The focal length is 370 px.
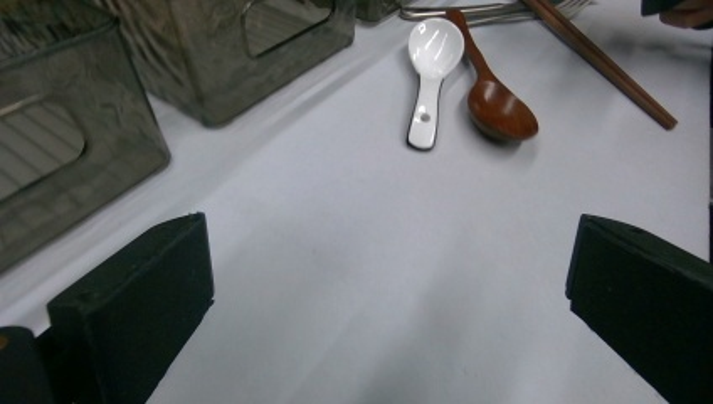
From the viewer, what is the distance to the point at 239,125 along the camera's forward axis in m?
0.224

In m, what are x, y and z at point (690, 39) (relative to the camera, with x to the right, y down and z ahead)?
(0.321, -0.156, 0.350)

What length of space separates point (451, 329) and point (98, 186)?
172mm

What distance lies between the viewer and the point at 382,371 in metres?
0.141

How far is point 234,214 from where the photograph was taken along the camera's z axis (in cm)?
18.2

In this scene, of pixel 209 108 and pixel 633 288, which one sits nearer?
pixel 633 288

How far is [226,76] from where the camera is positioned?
0.203 m

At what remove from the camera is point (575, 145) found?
236mm

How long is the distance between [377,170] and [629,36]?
0.317 m

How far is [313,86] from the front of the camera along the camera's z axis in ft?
0.838

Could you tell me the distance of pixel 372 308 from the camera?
0.156 m

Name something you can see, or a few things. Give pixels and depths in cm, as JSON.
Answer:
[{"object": "wooden spoon", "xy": [495, 105], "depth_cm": 22.9}, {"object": "white spoon", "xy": [433, 71], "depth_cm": 25.9}]

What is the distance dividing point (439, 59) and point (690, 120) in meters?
0.187

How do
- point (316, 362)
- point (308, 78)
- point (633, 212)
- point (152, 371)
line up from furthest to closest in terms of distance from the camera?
point (308, 78), point (633, 212), point (316, 362), point (152, 371)

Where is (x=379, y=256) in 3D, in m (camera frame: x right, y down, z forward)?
(0.011, 0.026, 0.173)

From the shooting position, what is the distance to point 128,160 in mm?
176

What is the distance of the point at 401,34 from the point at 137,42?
0.203 meters

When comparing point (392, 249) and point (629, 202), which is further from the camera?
point (629, 202)
